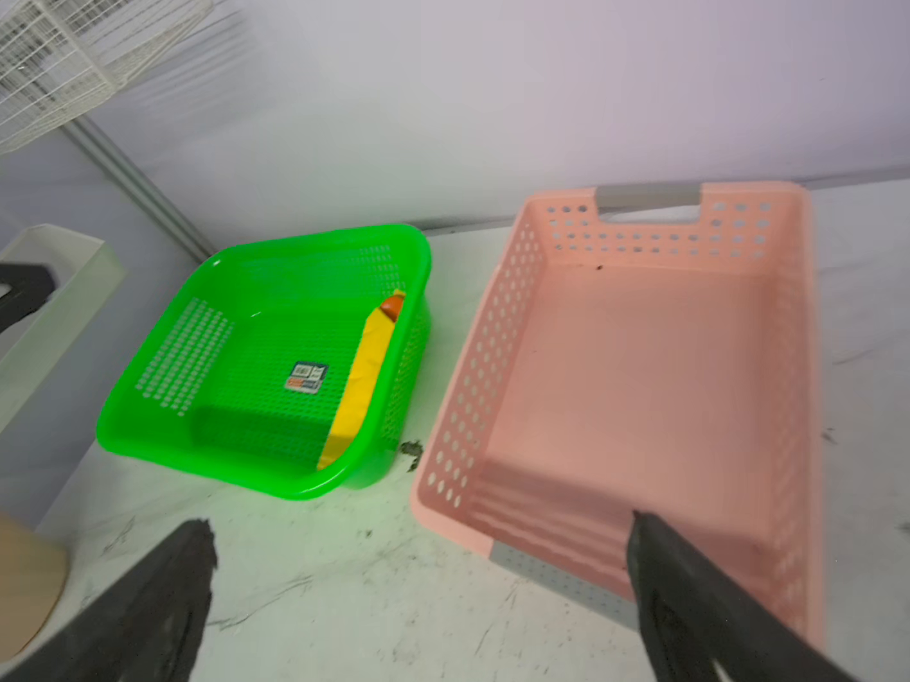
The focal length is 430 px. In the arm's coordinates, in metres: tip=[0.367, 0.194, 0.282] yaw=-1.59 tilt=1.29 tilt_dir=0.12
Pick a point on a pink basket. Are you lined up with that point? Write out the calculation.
Pink basket: at (498, 344)
Where the gripper would land if lowered vertically: (591, 676)
Offset right in the picture ≈ -0.012 m
Offset up in the picture ≈ 0.210 m
Picture right, in the arm's axes = (cos(yaw), sin(yaw)) = (cos(-1.59), sin(-1.59)) = (-0.019, -1.000)
Picture up, in the arm's axes = (-sin(yaw), cos(yaw)) = (1.000, -0.019)
Move = offset right × picture right + offset up × picture up = -0.012 × (-0.019, -1.000) + 0.210 × (1.000, -0.019) = (0.210, 0.008) m
Goal = tip + move = (0.367, 0.194) + (0.210, 0.008) = (0.577, 0.202) m
Distance to move = √(0.210² + 0.008²) = 0.210 m
Lined up (within 0.02 m)? 0.210 ≥ 0.02, so no
